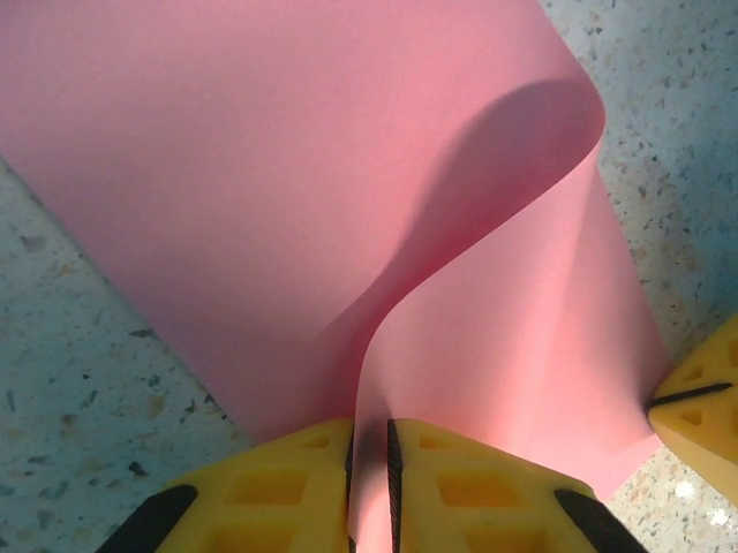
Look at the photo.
- how about the sheet located at (266, 173), is it farther than 0.1 m from the camera
Reply YES or NO.
- NO
- Depth-wise, which is further back, pixel (672, 316) or pixel (499, 216)? Tell me briefly.
- Farther: pixel (672, 316)
- What's farther from the viewpoint: pixel (321, 258) or pixel (714, 285)? Tell me briefly.
- Pixel (714, 285) lies farther out.
- What is the depth separation between pixel (46, 280) and pixel (639, 100), the farther of the two? Tell me briefly.
- 0.037 m, approximately.
- Tell me if pixel (50, 116) is nearer to the camera than 0.14 m. Reply YES or NO.
- YES
- What's the distance between pixel (499, 216) and the sheet located at (266, 173)? Tell me briefly.
- Approximately 0.051 m.
- Taking depth into account, what's the distance between pixel (672, 316) and pixel (50, 116)? Tell me briefly.
- Around 0.150 m.
